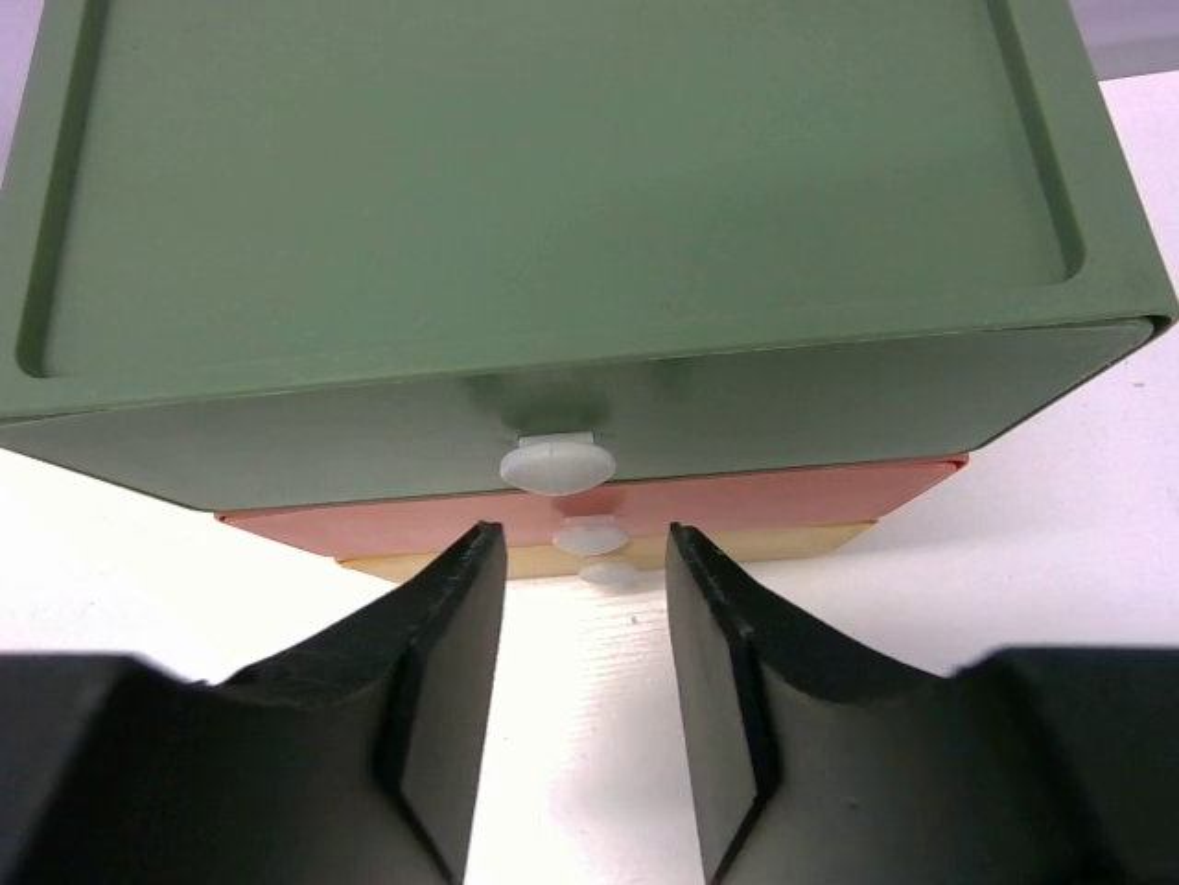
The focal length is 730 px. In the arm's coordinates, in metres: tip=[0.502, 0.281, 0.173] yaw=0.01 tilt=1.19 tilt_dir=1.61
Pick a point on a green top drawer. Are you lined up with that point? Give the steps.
Green top drawer: at (743, 235)
Going straight down, the gripper lands at: (624, 619)
Error right in the image ≈ 0.030 m
Error up in the image ≈ 0.037 m
Image right, in the arm's axes = (cos(yaw), sin(yaw)) = (cos(0.01), sin(0.01)) = (1.000, 0.010)
Image up, in the arm's axes = (-sin(yaw), cos(yaw)) = (-0.010, 1.000)
Move = error right * image right + error up * image up = 0.030 * (1.000, 0.010) + 0.037 * (-0.010, 1.000) = (0.030, 0.037) m
New position = tip + move = (0.502, 0.281) + (0.030, 0.037) = (0.532, 0.318) m
Distance to move = sqrt(0.030^2 + 0.037^2) = 0.048 m
Lined up (within 0.02 m)? 0.048 >= 0.02, so no
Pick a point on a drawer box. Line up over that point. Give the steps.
Drawer box: at (829, 496)
Going straight down, the gripper lands at: (624, 619)
Error right in the image ≈ 0.061 m
Error up in the image ≈ 0.019 m
Image right, in the arm's axes = (cos(yaw), sin(yaw)) = (cos(0.01), sin(0.01)) = (1.000, 0.010)
Image up, in the arm's axes = (-sin(yaw), cos(yaw)) = (-0.010, 1.000)
Move = error right * image right + error up * image up = 0.061 * (1.000, 0.010) + 0.019 * (-0.010, 1.000) = (0.061, 0.020) m
New position = tip + move = (0.502, 0.281) + (0.061, 0.020) = (0.563, 0.301) m
Distance to move = sqrt(0.061^2 + 0.020^2) = 0.064 m
Lined up before the move (within 0.02 m)? 0.064 >= 0.02, so no
